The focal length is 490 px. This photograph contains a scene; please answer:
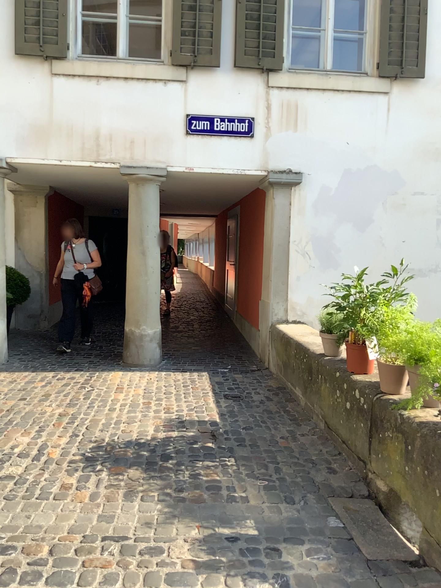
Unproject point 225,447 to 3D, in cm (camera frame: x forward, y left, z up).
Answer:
(349, -3, -111)

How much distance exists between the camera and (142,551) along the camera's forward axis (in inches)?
89.3

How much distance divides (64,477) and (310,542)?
4.82 ft

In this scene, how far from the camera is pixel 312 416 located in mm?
4105

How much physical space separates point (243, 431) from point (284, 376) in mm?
1307

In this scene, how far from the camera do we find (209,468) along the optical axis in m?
3.16

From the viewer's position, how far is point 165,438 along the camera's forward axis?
3.59 meters

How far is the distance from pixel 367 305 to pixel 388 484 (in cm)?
116

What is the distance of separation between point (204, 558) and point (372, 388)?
1.41 metres

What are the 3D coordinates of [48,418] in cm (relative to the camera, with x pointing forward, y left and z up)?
(387, 137, -99)

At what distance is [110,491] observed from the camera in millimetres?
2791

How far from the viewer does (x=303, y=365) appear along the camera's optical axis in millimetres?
4344

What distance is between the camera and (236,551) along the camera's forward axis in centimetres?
232

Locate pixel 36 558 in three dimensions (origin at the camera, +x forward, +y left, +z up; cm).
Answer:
(217, 82, -118)

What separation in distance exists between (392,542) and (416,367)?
916 mm

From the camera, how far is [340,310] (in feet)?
11.4

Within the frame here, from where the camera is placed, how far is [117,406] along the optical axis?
4238mm
